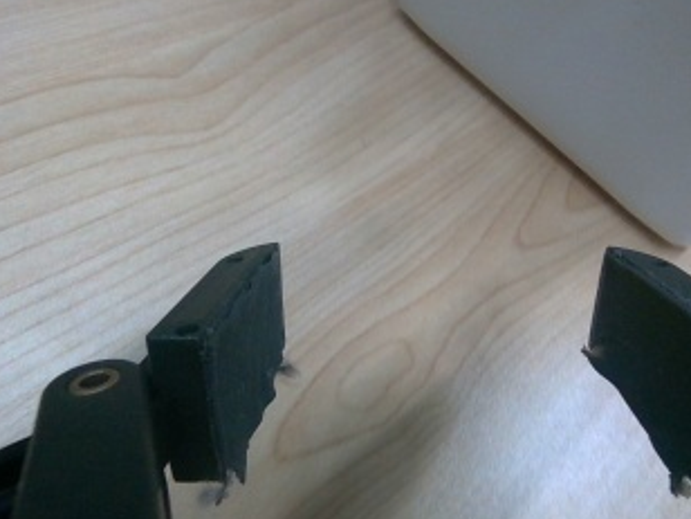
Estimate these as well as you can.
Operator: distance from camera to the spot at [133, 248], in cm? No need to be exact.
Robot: It's about 14cm away.
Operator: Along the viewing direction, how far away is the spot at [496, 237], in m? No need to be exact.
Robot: The spot at [496, 237] sits about 0.16m away.
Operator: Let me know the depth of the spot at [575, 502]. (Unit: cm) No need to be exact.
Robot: The camera is 12cm from the spot at [575, 502].
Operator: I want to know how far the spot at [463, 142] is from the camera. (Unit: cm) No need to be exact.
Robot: About 17cm from the camera.
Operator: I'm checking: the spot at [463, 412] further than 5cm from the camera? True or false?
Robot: True
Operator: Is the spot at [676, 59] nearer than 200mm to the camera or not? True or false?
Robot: True
